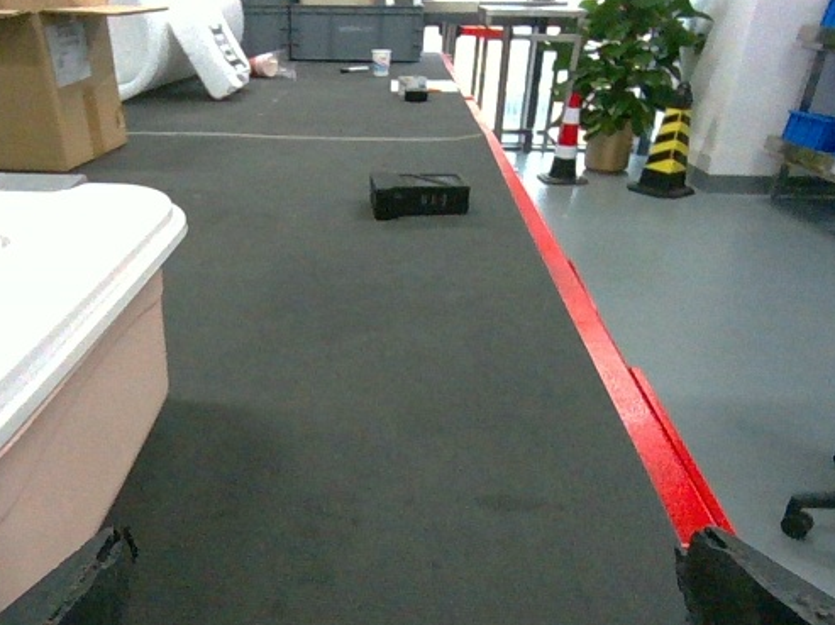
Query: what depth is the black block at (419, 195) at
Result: 95.9 cm
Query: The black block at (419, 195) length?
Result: 14.7 cm
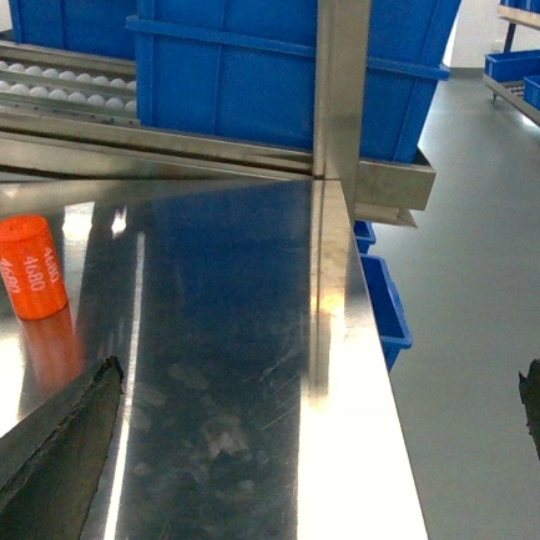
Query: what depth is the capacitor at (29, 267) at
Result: 42.1 cm
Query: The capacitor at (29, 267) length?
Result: 9.4 cm
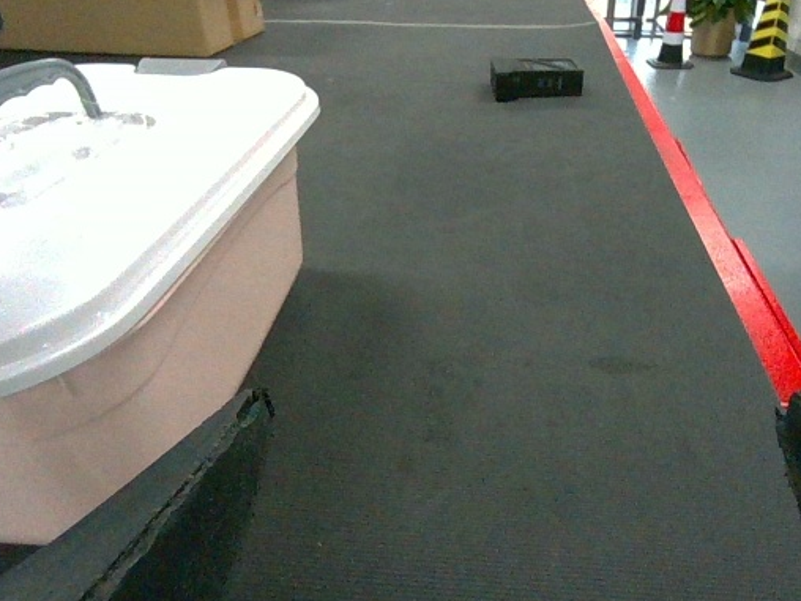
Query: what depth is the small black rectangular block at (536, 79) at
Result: 95.9 cm
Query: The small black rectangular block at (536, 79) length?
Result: 14.8 cm
